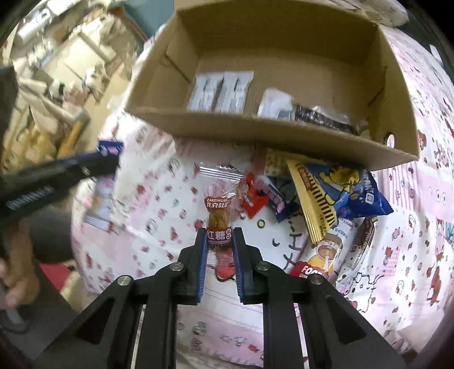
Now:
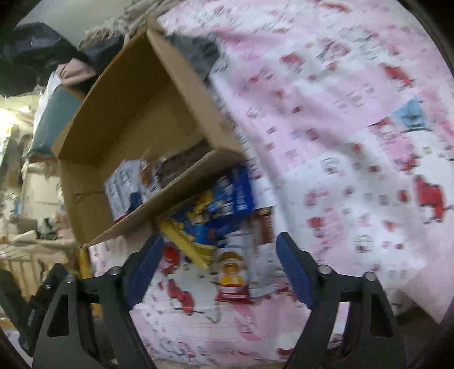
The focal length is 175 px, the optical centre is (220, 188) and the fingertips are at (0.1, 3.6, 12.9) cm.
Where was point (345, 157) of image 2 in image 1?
[419, 223]
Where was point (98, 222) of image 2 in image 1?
[166, 99]
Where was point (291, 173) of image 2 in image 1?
[394, 206]
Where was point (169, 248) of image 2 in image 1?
[258, 191]
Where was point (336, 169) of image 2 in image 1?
[413, 226]
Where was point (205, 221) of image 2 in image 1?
[350, 194]
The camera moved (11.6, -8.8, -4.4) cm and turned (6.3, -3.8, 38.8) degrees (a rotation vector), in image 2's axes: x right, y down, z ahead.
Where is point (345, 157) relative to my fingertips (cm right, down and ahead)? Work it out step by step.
In image 1: (419, 223)
Lens distortion: too large to triangulate
Estimated depth ~ 13.5 cm
Right of the camera ~ 12.0 cm
Down from the camera ~ -3.0 cm
From the fingertips = (right, down, depth) - fingertips = (12.0, -3.0, 13.5) - (0.1, 3.6, 12.9) = (11.9, -6.6, 0.6) cm
Between the fingers? no
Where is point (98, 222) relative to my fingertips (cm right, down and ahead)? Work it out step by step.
In image 1: (166, 99)
Lens distortion: too large to triangulate
Estimated depth ~ 26.0 cm
Right of the camera ~ -22.3 cm
Down from the camera ~ 6.1 cm
From the fingertips = (right, down, depth) - fingertips = (-22.3, 6.1, 26.0) - (0.1, 3.6, 12.9) = (-22.4, 2.5, 13.1) cm
Between the fingers? no
